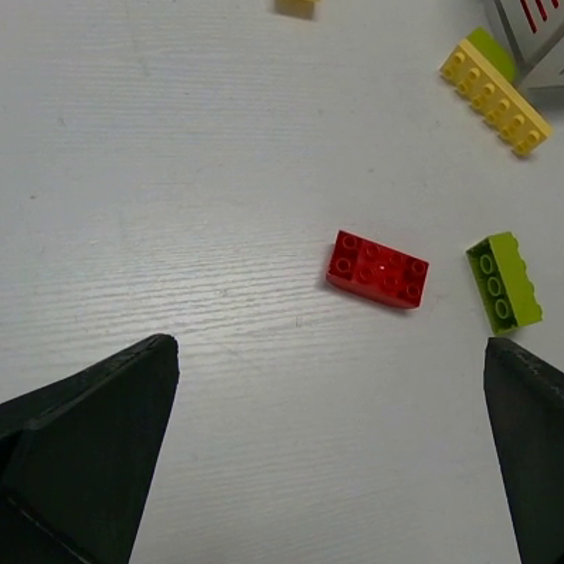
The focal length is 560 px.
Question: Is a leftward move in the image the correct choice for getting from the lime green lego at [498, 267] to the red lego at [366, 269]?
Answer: yes

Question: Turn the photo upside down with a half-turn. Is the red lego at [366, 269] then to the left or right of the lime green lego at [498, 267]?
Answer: right

